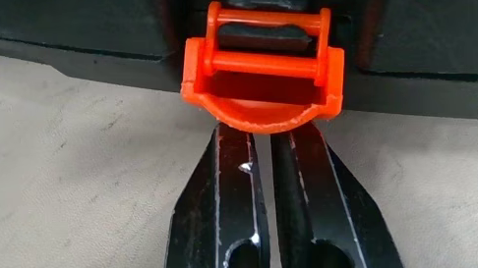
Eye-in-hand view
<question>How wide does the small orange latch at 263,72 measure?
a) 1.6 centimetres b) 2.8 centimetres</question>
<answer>b</answer>
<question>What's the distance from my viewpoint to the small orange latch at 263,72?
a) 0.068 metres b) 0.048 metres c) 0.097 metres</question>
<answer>a</answer>
